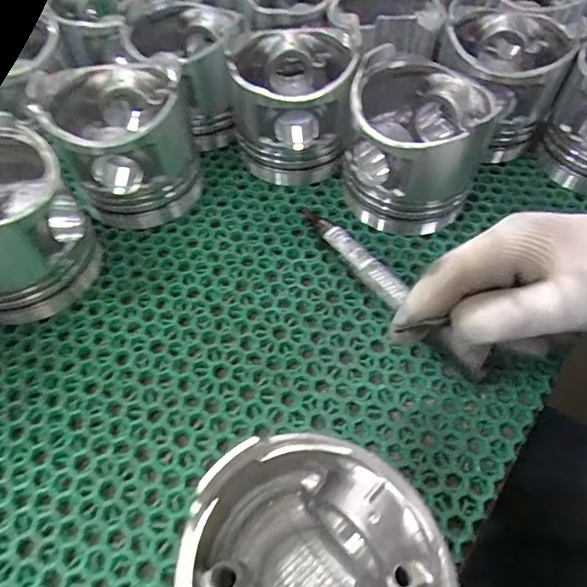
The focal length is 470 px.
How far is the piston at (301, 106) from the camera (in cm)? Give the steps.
Endpoints: (293, 28), (293, 186)
Actual span: about 11.6 cm
Apparent span = 186 - 28 = 158 px
Distance = focal length * actual span / apparent span = 470 * 11.6 / 158 = 34.5 cm
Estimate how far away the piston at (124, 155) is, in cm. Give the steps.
Endpoints: (26, 114), (188, 114)
Actual span: about 11.3 cm
Apparent span = 188 - 26 = 162 px
Distance = focal length * actual span / apparent span = 470 * 11.3 / 162 = 32.8 cm
